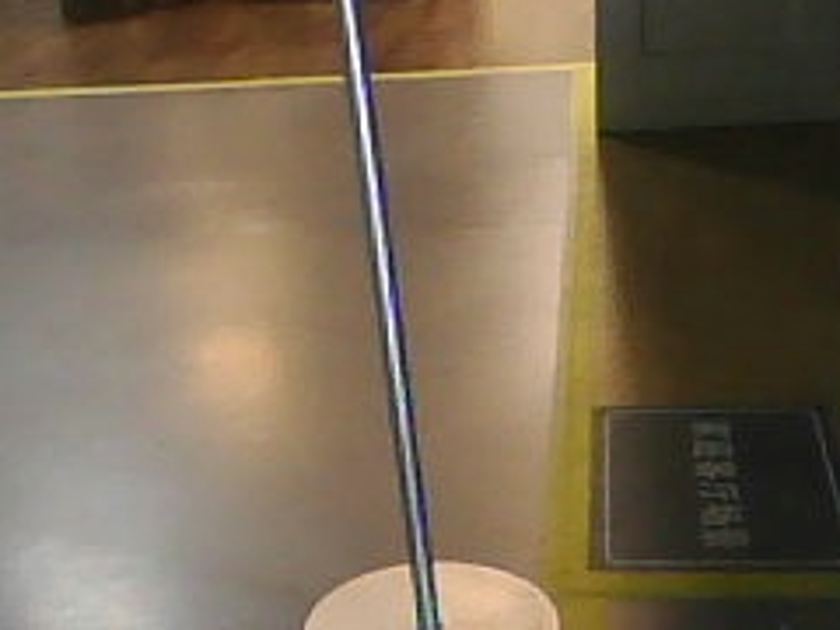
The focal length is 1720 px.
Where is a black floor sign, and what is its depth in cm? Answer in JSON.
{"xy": [701, 484], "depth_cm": 205.7}
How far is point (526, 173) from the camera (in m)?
3.21
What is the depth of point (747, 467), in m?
2.09
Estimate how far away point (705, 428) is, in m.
2.19
